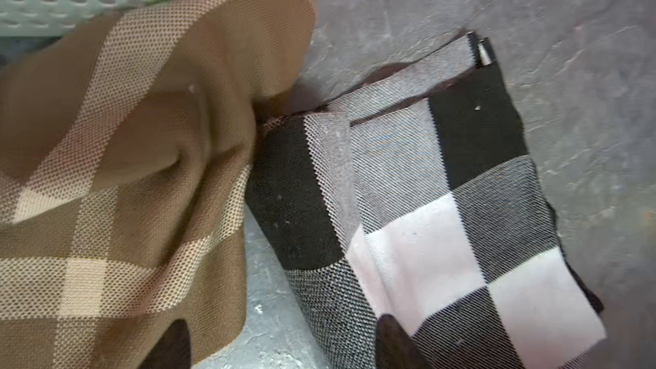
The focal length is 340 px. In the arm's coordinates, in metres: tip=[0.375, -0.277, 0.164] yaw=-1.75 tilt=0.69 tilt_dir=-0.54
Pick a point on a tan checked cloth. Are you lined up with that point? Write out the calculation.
Tan checked cloth: pixel (22, 211)
Spot straight below the gripper: (228, 260)
Gap right in the image: about -0.111 m
Gap up in the image: about 0.029 m
Image right, in the arm's axes = (cos(yaw), sin(yaw)) = (cos(-1.75), sin(-1.75)) = (-0.178, -0.984)
Image up, in the arm's axes = (-sin(yaw), cos(yaw)) = (0.984, -0.178)
Move = gap right * image right + gap up * image up = -0.111 * (-0.178, -0.984) + 0.029 * (0.984, -0.178) = (0.048, 0.104) m
Goal = tip + move = (0.375, -0.277) + (0.048, 0.104) = (0.423, -0.173) m
Length of the move = sqrt(0.048^2 + 0.104^2) = 0.115 m
Lined up (within 0.02 m)? 0.115 >= 0.02, so no
